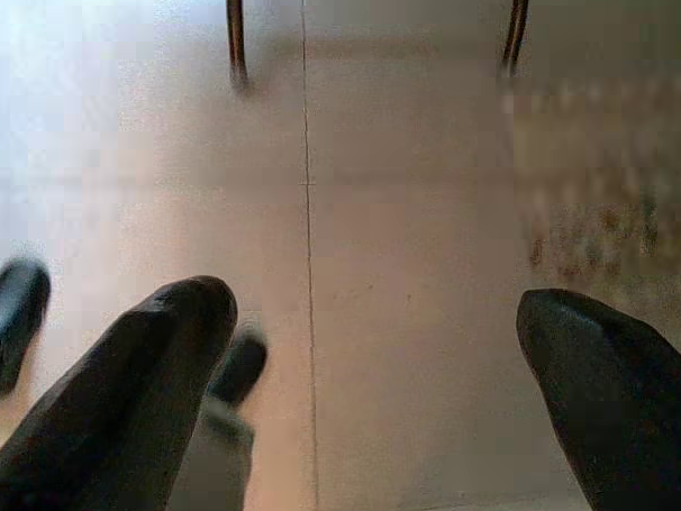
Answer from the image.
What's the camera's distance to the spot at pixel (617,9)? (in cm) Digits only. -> 84.9
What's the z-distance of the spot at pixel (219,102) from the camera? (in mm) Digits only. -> 667
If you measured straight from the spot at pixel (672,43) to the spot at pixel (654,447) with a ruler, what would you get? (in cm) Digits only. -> 108.1
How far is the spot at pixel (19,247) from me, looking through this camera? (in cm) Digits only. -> 63.7
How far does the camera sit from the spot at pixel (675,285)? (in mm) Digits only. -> 717
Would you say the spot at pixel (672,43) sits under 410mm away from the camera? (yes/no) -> no
